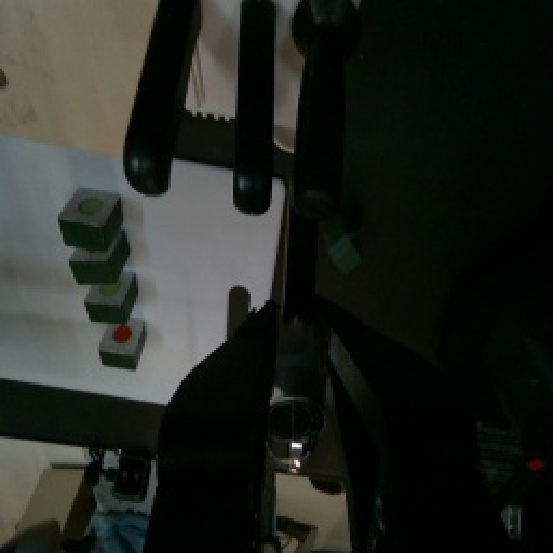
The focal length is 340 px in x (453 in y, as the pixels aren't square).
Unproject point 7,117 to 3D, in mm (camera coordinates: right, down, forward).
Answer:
(-180, -78, 223)

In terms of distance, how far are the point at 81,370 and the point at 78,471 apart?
1918 millimetres

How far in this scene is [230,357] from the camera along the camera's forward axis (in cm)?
9.7

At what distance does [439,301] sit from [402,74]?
7.19 inches

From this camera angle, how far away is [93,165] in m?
0.28

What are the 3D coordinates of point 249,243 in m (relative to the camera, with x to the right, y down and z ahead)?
(-0.027, -0.022, 0.317)

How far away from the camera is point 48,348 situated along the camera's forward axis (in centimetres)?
40.8

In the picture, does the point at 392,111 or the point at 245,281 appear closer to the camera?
the point at 392,111

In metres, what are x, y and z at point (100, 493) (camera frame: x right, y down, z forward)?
(-0.446, 0.411, 0.842)

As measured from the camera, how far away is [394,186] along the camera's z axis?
0.934 ft

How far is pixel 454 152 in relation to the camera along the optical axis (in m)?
0.27

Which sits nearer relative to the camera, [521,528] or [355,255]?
[355,255]

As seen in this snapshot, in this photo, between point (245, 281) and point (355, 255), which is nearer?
point (355, 255)

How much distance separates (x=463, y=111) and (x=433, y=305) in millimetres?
154

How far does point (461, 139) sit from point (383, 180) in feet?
0.20

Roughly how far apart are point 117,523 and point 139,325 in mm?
717

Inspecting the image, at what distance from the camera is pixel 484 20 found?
0.724ft

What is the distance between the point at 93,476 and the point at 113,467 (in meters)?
0.03

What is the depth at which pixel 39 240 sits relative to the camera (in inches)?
12.81

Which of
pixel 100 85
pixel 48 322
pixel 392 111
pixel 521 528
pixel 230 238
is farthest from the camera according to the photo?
pixel 521 528

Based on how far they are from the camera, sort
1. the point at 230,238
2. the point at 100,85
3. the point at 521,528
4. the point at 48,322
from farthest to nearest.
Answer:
the point at 521,528
the point at 48,322
the point at 230,238
the point at 100,85

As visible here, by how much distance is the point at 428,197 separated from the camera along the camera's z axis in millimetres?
288

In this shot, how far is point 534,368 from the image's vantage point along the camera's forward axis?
28.9 centimetres
